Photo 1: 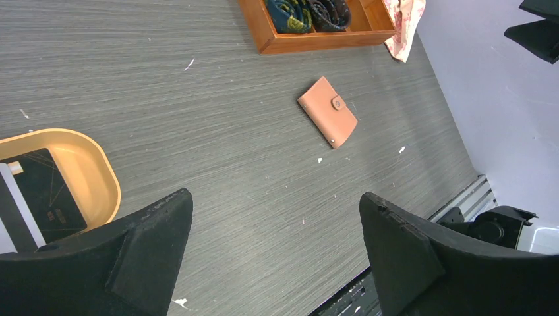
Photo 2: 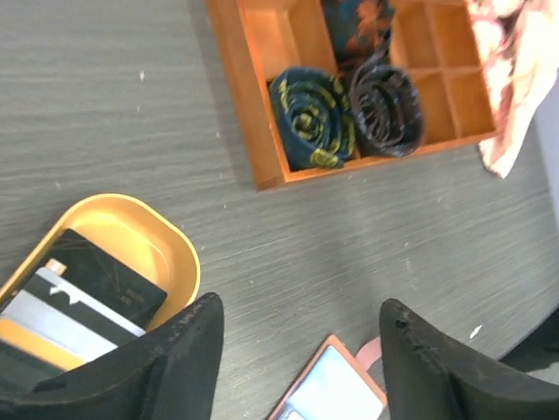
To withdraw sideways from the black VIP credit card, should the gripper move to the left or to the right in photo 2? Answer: Right
